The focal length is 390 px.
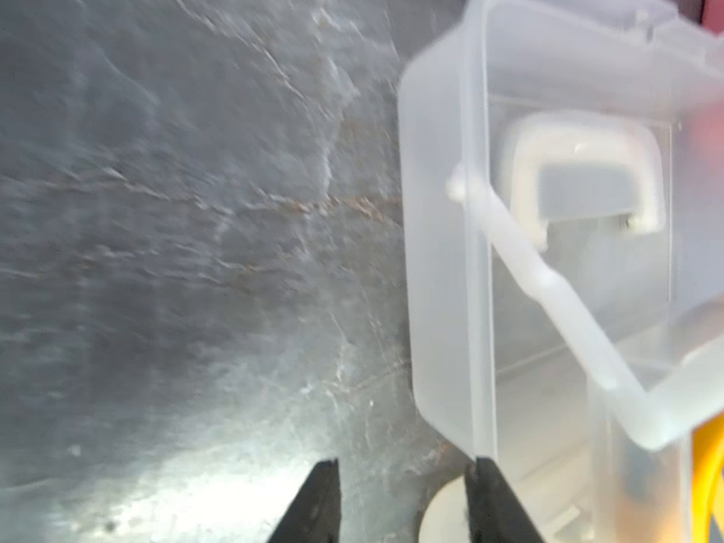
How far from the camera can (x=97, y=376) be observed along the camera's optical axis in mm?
113

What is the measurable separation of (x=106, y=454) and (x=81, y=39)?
10.3 cm

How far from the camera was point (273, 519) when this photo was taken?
0.141 meters

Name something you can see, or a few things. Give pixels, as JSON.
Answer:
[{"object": "white handle", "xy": [583, 170]}]

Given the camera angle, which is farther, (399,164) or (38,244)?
(399,164)

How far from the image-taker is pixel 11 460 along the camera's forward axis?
0.107m

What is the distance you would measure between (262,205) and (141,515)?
9.2 cm

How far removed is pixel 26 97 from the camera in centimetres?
10.2

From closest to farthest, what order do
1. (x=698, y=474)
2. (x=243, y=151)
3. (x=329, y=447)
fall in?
(x=698, y=474), (x=243, y=151), (x=329, y=447)

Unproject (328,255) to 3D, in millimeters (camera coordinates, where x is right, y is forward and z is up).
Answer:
(-11, 143, 6)

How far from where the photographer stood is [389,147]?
0.497 ft

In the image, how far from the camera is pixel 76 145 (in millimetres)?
107

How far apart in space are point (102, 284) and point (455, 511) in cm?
15.5

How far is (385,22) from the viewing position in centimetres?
14.7

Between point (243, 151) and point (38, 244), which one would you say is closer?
point (38, 244)

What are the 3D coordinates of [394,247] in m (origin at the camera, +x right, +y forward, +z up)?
(0.014, 0.156, 0.009)

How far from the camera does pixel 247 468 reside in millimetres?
135

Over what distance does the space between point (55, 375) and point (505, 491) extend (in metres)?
0.113
